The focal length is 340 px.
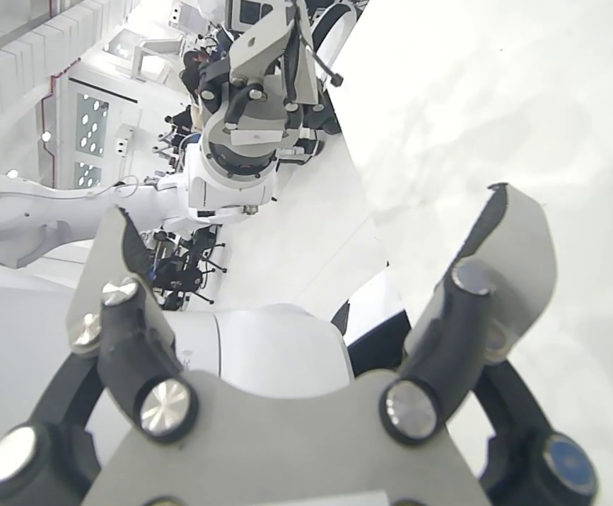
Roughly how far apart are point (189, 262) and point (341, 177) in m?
2.685

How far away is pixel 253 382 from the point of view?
0.423m

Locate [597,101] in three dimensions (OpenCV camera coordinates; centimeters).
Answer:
(17.5, -9.2, 17.9)

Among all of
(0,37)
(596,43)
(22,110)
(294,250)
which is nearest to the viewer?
(596,43)

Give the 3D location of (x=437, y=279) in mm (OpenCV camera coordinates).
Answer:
(107, 16, 267)

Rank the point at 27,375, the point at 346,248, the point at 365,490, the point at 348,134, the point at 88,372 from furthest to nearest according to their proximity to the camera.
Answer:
1. the point at 346,248
2. the point at 348,134
3. the point at 27,375
4. the point at 88,372
5. the point at 365,490

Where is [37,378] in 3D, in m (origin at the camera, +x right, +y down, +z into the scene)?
(-0.267, 0.120, 0.340)

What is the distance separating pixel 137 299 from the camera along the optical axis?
3.20 inches

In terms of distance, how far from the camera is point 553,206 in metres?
0.196

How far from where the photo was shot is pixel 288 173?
274.6 centimetres

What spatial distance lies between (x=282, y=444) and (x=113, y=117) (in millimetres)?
6102

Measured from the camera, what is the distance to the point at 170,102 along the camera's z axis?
192.48 inches

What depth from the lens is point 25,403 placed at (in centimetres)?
32.8

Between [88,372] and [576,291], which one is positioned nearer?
[88,372]

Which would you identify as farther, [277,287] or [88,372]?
[277,287]

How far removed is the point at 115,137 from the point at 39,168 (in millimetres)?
1298

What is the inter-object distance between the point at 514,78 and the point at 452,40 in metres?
0.099

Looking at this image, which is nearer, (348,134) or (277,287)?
(348,134)

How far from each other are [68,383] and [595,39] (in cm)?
30.4

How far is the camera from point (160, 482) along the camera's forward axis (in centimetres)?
5.9

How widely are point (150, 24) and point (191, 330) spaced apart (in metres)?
6.536

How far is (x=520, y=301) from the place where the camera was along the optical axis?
80 millimetres

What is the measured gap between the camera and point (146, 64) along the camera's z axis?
15.453ft
